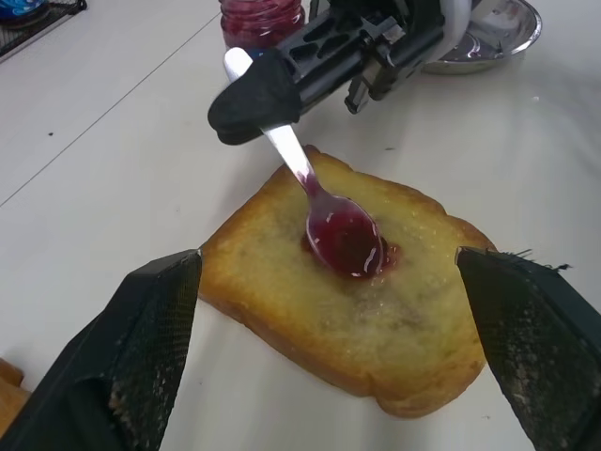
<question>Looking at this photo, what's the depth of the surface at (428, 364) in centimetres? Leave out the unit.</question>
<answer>14.5</answer>
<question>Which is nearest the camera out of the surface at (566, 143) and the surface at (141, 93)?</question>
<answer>surface at (566, 143)</answer>
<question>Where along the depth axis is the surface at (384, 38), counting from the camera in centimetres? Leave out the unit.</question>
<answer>14.5</answer>
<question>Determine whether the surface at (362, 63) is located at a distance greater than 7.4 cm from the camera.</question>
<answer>yep</answer>
